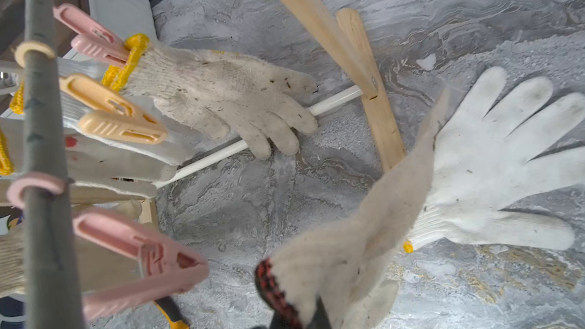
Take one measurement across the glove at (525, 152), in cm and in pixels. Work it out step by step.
Real size ≈ 16.6 cm
Opposite edges: (499, 242), (547, 79)
Size in pixels = sqrt((547 - 499)^2 + (242 - 79)^2) = 170 px
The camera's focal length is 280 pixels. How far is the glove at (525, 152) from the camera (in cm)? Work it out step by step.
Depth = focal length * real size / size in pixels = 280 * 16.6 / 170 = 27.3 cm
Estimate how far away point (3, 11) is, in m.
0.364
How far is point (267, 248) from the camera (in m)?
0.395
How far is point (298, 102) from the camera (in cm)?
38.0
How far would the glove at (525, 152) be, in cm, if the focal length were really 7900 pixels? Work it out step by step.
Depth = focal length * real size / size in pixels = 7900 * 16.6 / 170 = 771.4 cm
